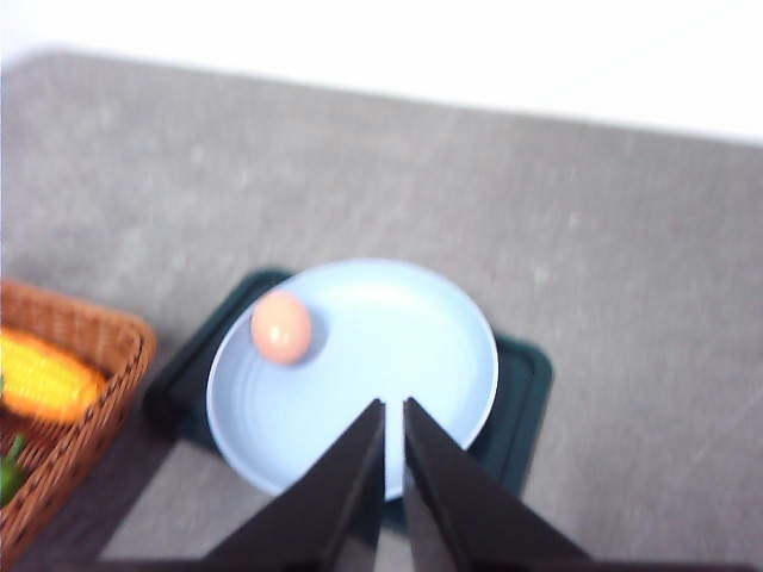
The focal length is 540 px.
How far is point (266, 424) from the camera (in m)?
0.371
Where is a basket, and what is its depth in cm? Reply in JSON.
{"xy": [110, 340], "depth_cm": 37.3}
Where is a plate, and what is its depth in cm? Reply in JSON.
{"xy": [398, 334], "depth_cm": 42.0}
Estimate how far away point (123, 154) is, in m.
0.643
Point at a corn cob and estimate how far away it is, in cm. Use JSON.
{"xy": [49, 386], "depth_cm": 34.7}
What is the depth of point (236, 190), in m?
0.583
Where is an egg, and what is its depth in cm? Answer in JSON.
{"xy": [281, 328], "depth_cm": 38.7}
